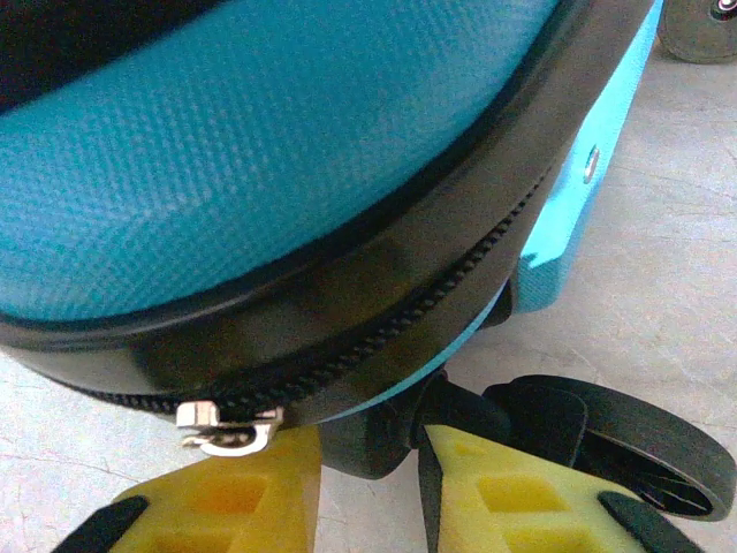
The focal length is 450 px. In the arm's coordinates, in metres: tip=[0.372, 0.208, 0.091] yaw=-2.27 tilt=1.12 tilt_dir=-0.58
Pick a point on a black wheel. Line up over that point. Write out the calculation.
Black wheel: pixel (697, 29)
Going straight down, the gripper lands at: (370, 448)
Offset right in the image ≈ 0.162 m
Offset up in the image ≈ 0.213 m
Image right, in the arm's axes = (cos(yaw), sin(yaw)) = (cos(-2.27), sin(-2.27)) = (-0.644, -0.765)
Image up, in the arm's axes = (-sin(yaw), cos(yaw)) = (0.765, -0.644)
Move = offset right · image right + offset up · image up = 0.162 · (-0.644, -0.765) + 0.213 · (0.765, -0.644) = (0.059, -0.261) m
New position = tip + move = (0.372, 0.208) + (0.059, -0.261) = (0.431, -0.053) m
Length of the move = √(0.059² + (-0.261)²) = 0.268 m
Lined up before moving (within 0.02 m)? 0.268 ≥ 0.02, so no
